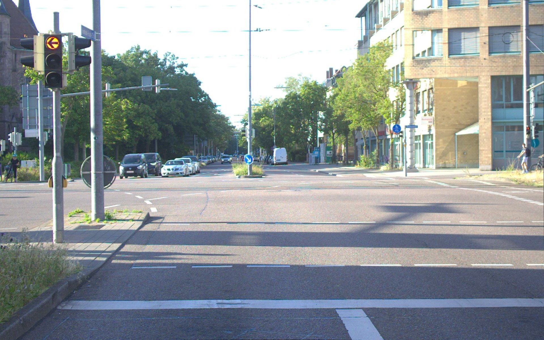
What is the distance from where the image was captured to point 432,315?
28.9ft

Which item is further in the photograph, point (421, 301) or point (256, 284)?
point (256, 284)

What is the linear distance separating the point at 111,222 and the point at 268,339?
36.3 ft

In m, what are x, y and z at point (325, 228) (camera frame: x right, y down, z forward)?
(0.98, 1.10, 17.33)

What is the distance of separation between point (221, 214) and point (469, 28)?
174ft

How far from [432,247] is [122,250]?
4.54m

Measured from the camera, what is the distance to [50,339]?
777cm

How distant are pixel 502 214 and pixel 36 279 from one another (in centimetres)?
1260

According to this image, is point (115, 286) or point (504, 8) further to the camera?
point (504, 8)

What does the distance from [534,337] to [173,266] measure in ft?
18.1

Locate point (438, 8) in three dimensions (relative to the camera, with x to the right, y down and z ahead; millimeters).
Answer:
(12290, -11510, 70935)

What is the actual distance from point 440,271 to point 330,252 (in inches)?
92.7

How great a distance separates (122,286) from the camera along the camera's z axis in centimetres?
1067

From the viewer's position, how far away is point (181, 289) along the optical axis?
10.4 meters

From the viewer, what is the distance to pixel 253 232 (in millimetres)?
16586

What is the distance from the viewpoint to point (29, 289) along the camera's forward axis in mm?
9210

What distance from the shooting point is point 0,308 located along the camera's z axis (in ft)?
25.6

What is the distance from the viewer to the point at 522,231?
16894 millimetres

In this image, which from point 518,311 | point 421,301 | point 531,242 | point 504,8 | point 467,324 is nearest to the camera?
point 467,324

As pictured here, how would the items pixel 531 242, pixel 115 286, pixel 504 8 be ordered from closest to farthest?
pixel 115 286 < pixel 531 242 < pixel 504 8

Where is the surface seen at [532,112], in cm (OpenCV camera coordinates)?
(1882, -390, 6967)

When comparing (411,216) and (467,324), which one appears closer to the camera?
(467,324)

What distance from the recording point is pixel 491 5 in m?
69.6
